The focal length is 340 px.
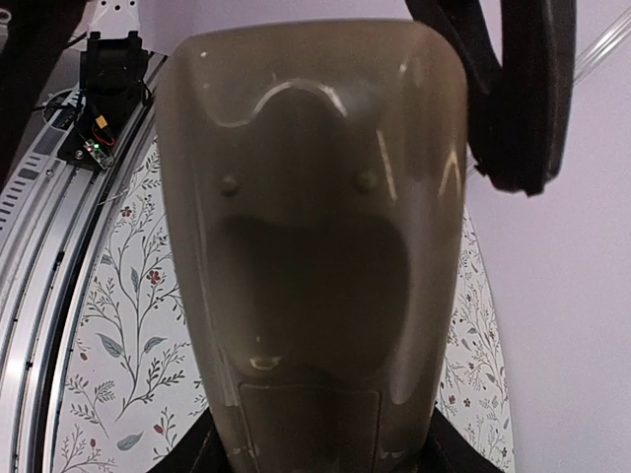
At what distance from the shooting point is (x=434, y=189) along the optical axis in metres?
0.04

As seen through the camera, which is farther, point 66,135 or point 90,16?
point 66,135

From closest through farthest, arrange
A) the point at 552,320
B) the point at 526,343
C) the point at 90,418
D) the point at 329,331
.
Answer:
the point at 329,331 < the point at 90,418 < the point at 552,320 < the point at 526,343

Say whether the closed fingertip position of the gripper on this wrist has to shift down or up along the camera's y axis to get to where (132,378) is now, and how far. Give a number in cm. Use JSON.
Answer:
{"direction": "down", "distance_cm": 9.3}

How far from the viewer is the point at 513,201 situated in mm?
667

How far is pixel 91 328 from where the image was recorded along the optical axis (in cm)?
28.4

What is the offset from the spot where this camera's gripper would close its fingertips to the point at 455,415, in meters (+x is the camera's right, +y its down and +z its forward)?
(0.219, 0.235, 0.358)

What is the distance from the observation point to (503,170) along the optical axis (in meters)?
0.05

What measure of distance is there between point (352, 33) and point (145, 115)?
52.3 centimetres

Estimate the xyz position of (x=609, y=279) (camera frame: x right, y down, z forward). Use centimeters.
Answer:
(50.7, 7.8, 42.6)

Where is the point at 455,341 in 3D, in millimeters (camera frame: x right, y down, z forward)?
(239, 185, 530)

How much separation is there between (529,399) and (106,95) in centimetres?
85.0

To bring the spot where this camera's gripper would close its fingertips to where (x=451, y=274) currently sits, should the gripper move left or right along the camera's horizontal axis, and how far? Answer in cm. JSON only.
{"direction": "right", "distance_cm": 1.9}

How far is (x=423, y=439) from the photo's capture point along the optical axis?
64 millimetres

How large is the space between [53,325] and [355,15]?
2.079 ft

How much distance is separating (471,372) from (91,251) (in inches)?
23.75

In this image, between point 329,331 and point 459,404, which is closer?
point 329,331

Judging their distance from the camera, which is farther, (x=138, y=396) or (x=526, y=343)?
(x=526, y=343)

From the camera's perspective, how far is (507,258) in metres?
0.65

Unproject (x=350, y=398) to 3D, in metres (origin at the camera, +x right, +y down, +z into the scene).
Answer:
(0.006, 0.028, 0.053)

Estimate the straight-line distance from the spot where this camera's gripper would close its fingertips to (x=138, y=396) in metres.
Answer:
0.28

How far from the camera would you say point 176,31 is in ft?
1.67

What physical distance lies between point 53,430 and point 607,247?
2.676 ft

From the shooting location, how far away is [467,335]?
1.822 ft

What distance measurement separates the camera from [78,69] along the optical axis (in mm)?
427

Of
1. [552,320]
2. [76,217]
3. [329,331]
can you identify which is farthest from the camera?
[552,320]

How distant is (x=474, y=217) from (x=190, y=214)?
82.7cm
